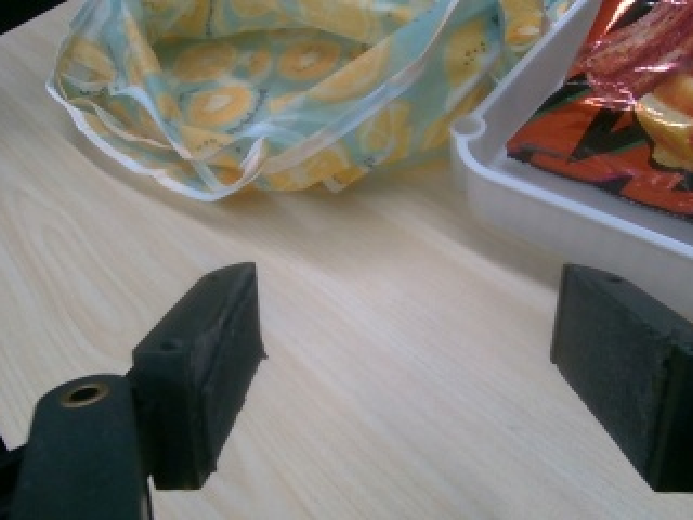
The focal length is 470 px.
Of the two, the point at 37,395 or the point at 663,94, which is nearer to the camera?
the point at 663,94

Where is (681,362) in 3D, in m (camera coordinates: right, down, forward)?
(0.047, 0.015, 0.064)

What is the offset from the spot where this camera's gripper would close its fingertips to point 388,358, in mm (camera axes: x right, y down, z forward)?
(5, 34, 81)

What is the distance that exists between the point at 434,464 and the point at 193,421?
12.3 centimetres

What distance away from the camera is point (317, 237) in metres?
0.239

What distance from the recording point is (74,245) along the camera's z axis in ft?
0.893

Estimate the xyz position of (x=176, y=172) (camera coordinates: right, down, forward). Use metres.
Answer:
(-0.099, -0.051, 0.278)

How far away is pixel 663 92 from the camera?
178mm

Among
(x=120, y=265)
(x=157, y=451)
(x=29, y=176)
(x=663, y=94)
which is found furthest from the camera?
(x=29, y=176)

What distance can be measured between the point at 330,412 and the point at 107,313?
0.425ft

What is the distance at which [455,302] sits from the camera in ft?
0.662

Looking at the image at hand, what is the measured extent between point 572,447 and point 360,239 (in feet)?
0.416

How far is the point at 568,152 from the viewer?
0.689ft

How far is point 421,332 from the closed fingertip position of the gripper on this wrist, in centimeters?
9.0

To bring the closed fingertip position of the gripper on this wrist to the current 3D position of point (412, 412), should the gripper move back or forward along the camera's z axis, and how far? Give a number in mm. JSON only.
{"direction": "forward", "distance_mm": 66}

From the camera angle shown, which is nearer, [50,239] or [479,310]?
[479,310]

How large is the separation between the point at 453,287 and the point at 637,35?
12.7 centimetres

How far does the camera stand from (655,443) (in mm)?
69

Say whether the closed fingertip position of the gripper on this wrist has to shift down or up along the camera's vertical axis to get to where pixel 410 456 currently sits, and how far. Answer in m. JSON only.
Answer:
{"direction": "down", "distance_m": 0.064}

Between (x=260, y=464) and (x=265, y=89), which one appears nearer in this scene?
(x=260, y=464)

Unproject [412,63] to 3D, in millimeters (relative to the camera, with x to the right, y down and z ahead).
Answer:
(27, -81, 192)

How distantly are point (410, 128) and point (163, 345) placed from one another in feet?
0.548

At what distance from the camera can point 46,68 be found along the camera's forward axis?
1.317 feet

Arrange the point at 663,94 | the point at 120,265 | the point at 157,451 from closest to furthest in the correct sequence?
1. the point at 157,451
2. the point at 663,94
3. the point at 120,265

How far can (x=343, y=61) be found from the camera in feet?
1.040

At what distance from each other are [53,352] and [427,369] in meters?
0.180

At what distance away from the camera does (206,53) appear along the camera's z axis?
14.18 inches
